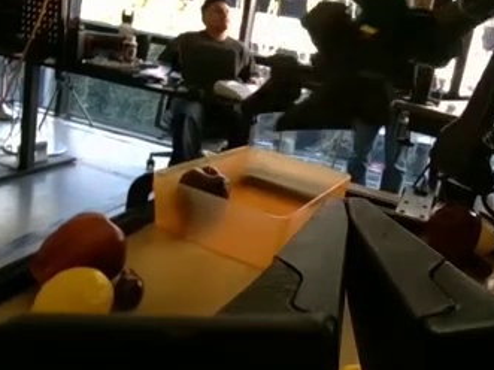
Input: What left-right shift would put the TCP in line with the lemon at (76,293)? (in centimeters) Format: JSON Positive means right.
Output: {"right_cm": -18.3}
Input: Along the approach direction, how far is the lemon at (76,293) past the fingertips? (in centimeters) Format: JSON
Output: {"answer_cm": 20.8}
